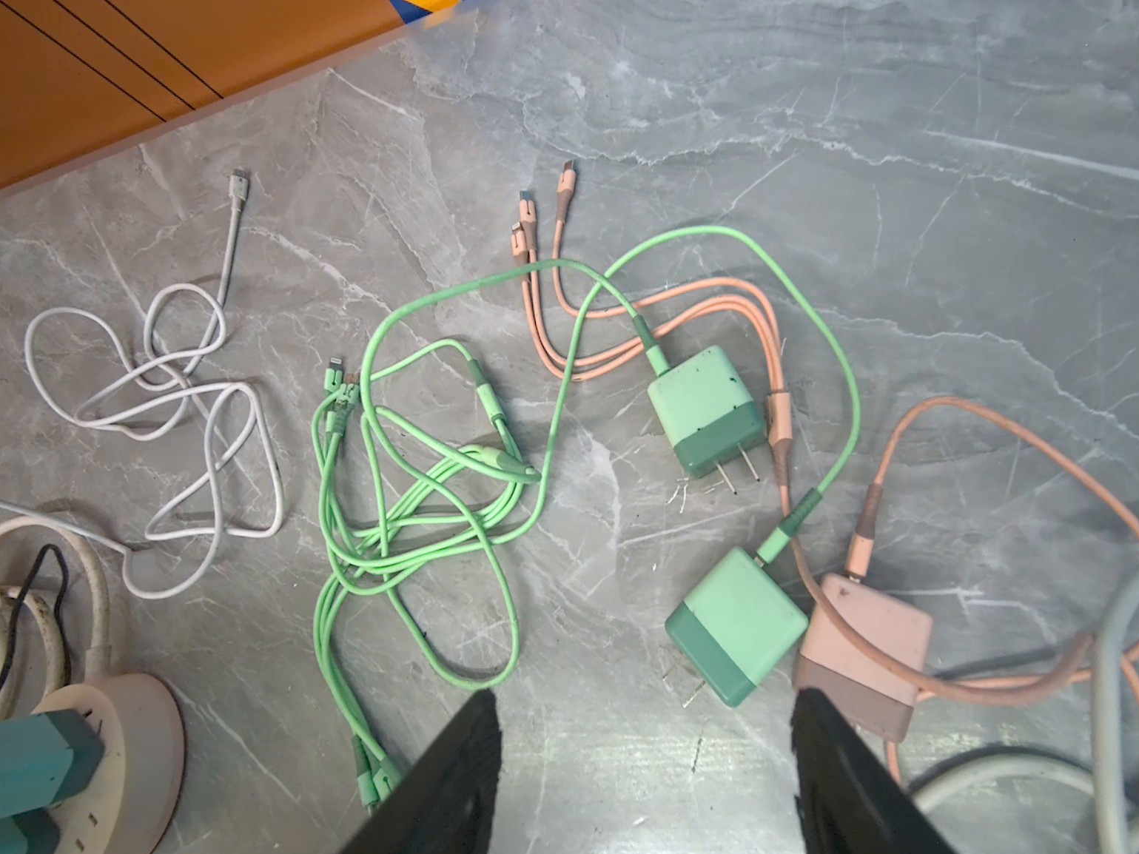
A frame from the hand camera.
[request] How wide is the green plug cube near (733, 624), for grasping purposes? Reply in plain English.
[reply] That'd be about 1.7 in.
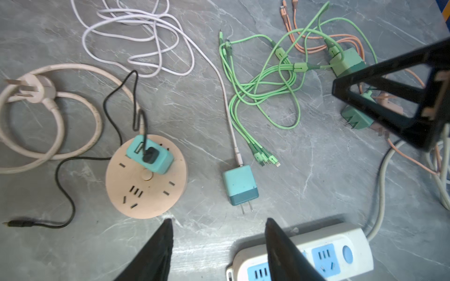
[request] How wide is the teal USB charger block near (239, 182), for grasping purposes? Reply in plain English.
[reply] That'd be about 1.6 in.
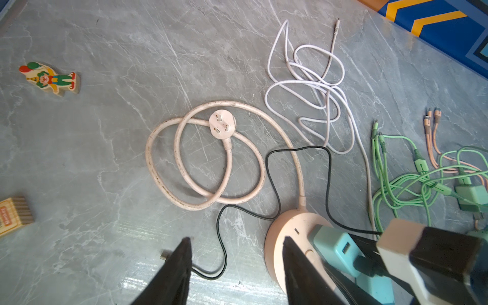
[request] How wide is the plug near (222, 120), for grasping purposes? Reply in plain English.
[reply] That'd be about 1.3 in.
